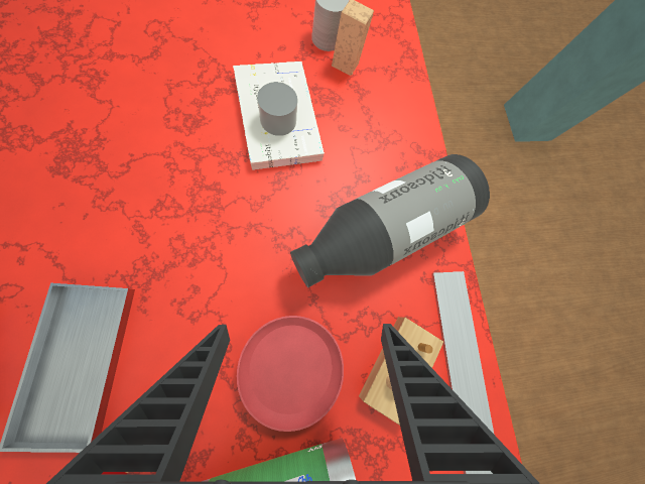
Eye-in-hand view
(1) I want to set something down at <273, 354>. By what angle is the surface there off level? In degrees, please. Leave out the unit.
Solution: 0
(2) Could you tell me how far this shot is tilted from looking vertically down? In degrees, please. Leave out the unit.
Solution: 16
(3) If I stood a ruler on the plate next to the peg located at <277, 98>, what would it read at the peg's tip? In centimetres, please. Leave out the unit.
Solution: 3
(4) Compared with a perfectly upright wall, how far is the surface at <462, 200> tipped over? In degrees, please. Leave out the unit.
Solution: 65
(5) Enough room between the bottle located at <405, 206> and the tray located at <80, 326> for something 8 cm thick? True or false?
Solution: true
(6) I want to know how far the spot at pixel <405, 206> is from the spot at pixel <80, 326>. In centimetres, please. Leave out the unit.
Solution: 25
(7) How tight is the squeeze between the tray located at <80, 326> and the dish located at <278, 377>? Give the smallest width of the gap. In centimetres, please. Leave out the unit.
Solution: 9
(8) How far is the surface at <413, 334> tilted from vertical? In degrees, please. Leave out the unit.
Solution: 90
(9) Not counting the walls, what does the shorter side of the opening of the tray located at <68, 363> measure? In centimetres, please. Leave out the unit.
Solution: 5
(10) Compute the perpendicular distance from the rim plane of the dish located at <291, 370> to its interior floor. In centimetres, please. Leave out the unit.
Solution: 1
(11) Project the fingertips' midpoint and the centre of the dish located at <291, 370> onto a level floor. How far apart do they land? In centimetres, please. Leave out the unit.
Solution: 3
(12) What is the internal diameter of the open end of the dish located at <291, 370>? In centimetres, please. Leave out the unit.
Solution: 8
